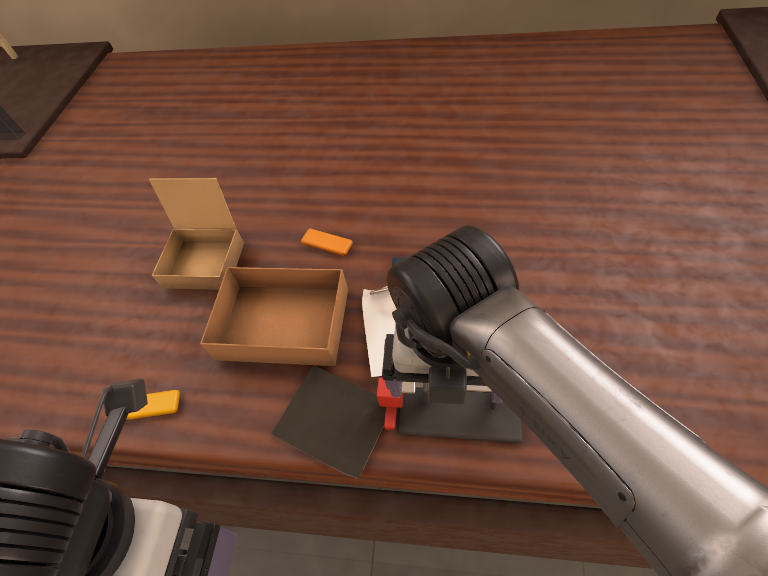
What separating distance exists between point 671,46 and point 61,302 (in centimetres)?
159.1

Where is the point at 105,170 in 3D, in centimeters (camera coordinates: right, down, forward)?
(-70.2, -29.6, 114.8)

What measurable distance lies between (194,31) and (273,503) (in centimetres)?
234.0

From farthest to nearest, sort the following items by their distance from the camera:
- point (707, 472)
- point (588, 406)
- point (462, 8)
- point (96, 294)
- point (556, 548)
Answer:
point (462, 8)
point (96, 294)
point (556, 548)
point (588, 406)
point (707, 472)

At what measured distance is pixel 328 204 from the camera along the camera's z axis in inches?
39.51

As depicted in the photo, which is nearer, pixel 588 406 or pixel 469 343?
pixel 588 406

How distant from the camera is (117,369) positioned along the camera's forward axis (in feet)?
2.700

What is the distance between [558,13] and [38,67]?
2035 mm

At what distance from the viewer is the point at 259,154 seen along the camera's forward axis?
1.123m

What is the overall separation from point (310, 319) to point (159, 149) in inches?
27.34

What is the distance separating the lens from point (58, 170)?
3.828 feet

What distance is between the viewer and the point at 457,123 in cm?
111.5

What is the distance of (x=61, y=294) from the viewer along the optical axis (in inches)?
36.79

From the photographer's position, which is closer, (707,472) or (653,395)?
(707,472)

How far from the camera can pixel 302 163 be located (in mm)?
1089

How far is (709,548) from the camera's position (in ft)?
0.601

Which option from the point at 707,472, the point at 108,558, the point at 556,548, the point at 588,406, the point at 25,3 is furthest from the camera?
the point at 25,3

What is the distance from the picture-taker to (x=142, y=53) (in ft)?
4.808

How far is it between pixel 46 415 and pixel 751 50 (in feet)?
5.691

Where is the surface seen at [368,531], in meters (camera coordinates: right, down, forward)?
(-0.030, 0.476, 0.890)

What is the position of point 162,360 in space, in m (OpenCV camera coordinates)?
(-0.401, 0.131, 0.824)

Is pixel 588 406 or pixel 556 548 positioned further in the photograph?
pixel 556 548

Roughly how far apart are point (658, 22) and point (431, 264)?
7.855 ft
